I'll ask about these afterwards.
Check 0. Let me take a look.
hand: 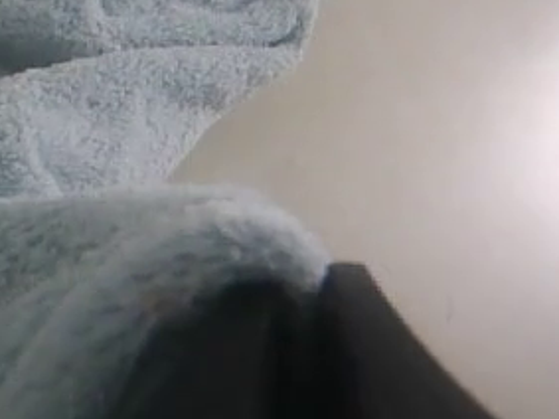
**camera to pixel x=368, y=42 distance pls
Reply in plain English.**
Along the camera's viewing axis, pixel x=368, y=42 is 51.1 cm out.

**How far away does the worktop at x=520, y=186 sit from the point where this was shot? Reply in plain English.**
The worktop at x=520, y=186 appears at a camera distance of 53.6 cm.

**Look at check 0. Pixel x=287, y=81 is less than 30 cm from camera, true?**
no

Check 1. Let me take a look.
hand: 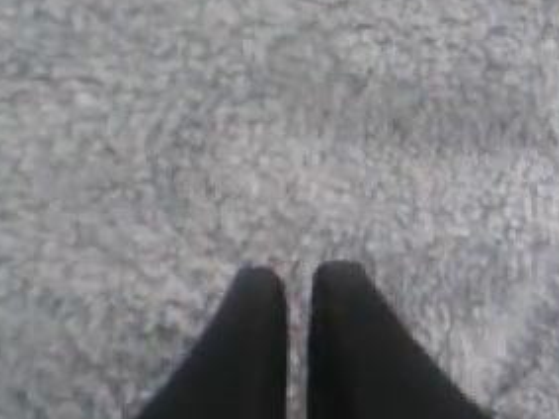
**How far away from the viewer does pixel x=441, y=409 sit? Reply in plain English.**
The depth of pixel x=441, y=409 is 8.3 cm.

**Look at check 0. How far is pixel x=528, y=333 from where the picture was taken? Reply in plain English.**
Pixel x=528, y=333 appears at a camera distance of 49.3 cm.

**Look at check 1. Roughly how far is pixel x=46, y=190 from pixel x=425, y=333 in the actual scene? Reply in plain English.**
Pixel x=46, y=190 and pixel x=425, y=333 sit about 6.2 cm from each other.

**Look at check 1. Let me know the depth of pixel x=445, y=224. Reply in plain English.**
From the lens, pixel x=445, y=224 is about 15.2 cm away.

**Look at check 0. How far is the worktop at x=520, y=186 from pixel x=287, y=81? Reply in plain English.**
Taking depth into account, the worktop at x=520, y=186 and pixel x=287, y=81 are 15.7 cm apart.

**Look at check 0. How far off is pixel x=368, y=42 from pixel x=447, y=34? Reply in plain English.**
Going straight from pixel x=447, y=34 to pixel x=368, y=42 covers 6.7 cm.

